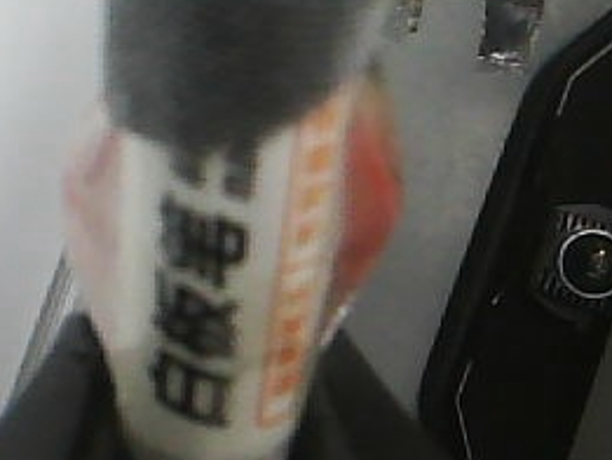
The extra depth of the spot at pixel (575, 418) over the spot at pixel (36, 224) is 21in.
The straight-line distance between the spot at pixel (45, 17) and the spot at pixel (345, 242) is 10in.
The camera depth at the spot at pixel (205, 437) is 4in.
